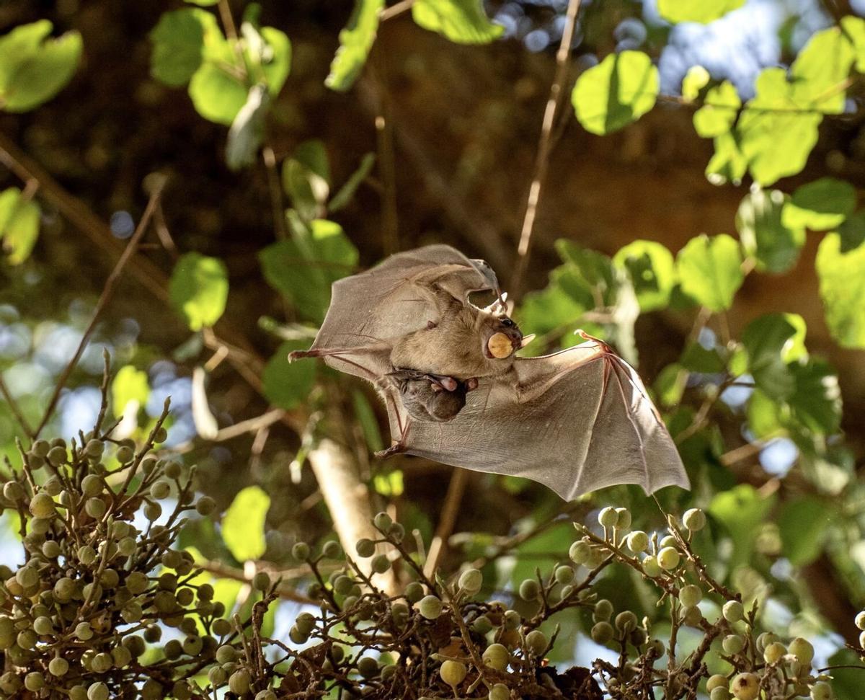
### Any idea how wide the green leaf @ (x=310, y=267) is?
0.08m

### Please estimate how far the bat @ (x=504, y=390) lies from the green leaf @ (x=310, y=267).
0.34m

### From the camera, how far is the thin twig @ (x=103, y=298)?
1.30m

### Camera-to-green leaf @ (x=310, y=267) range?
1.46m

